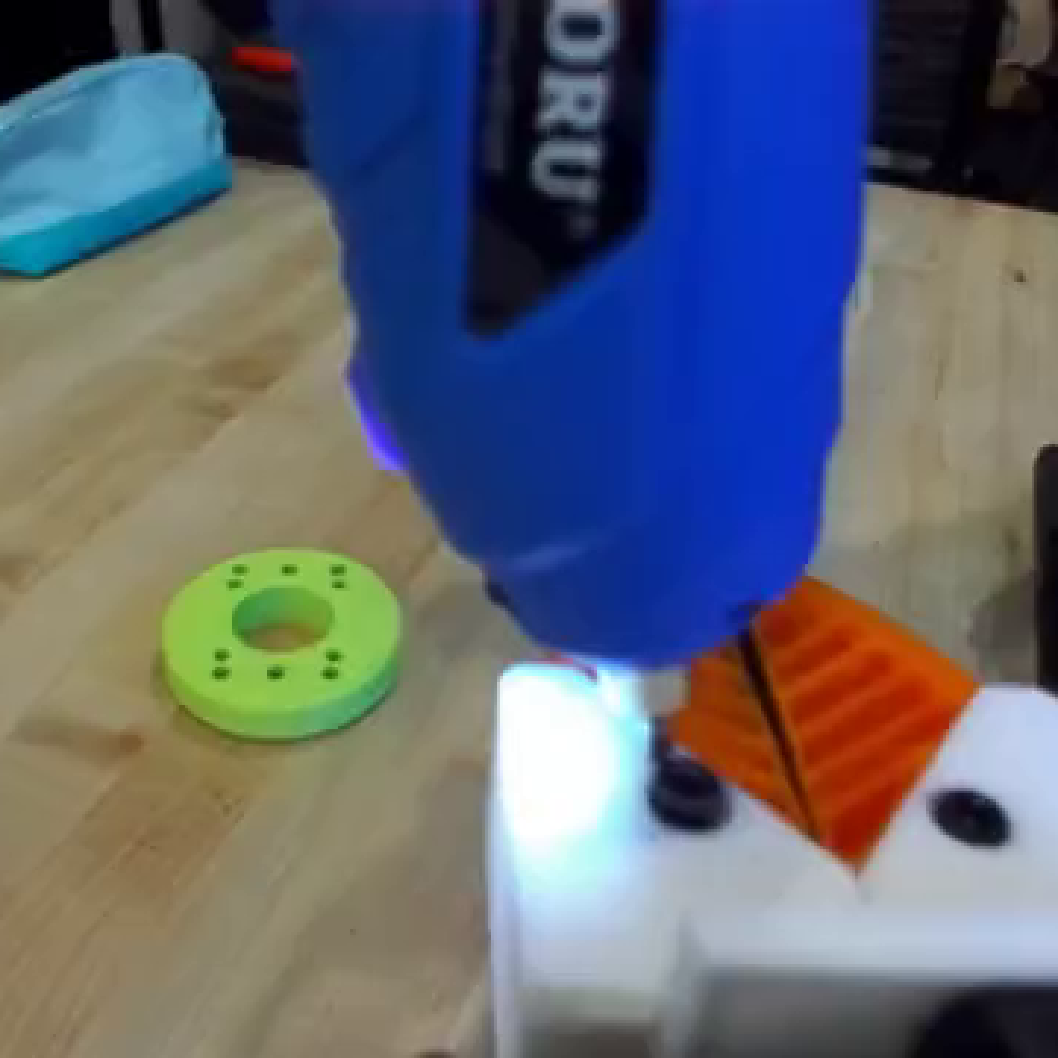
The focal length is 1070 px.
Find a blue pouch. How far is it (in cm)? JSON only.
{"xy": [92, 160], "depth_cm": 68.7}
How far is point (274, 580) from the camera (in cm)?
41.4
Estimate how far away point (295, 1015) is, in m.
0.297
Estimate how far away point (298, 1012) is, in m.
0.298
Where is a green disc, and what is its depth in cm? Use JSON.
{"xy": [274, 695], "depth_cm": 36.9}
